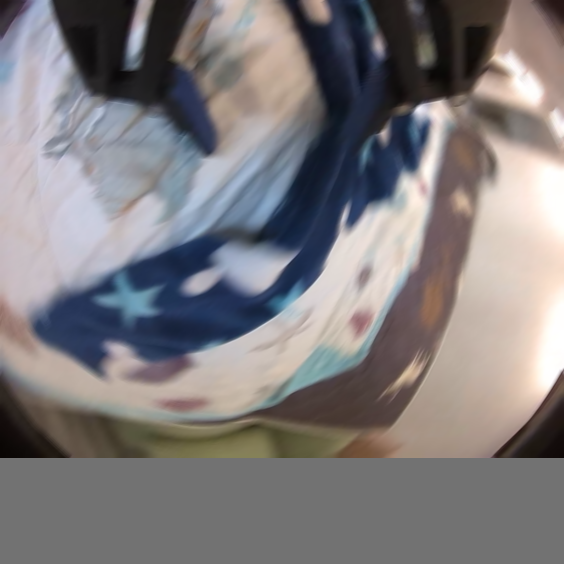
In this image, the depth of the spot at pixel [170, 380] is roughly 187 millimetres.
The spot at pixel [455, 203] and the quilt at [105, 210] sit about 1296 millimetres from each other.
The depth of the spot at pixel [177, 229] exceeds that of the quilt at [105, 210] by 35 millimetres.
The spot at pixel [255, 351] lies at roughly 249 millimetres from the camera.
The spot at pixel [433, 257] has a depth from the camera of 746 millimetres.
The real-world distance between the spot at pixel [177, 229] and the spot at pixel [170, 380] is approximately 228 millimetres.
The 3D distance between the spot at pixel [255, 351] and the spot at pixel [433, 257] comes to 856 millimetres.
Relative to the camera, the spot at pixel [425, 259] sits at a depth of 725 millimetres.
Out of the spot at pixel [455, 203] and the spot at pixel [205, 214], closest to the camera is the spot at pixel [205, 214].
